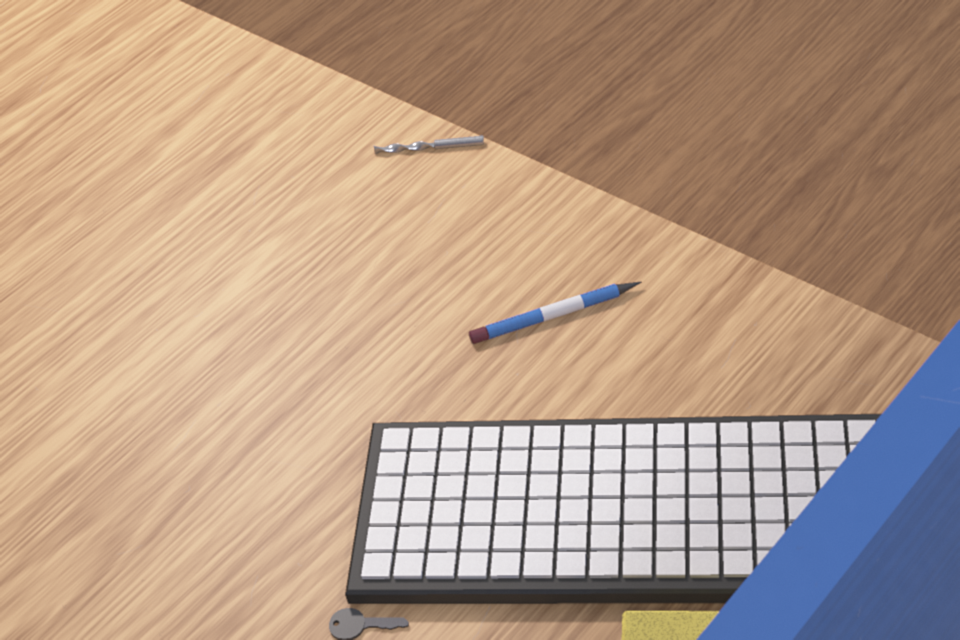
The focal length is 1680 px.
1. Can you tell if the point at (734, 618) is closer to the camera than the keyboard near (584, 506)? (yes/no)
yes
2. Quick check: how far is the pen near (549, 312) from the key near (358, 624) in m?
roughly 0.260 m
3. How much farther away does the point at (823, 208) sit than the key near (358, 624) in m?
Roughly 1.344 m farther from the camera.
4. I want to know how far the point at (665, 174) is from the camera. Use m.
2.402 m.
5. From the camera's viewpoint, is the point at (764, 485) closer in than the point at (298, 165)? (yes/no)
yes
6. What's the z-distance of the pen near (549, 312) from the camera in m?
The depth is 1.116 m.
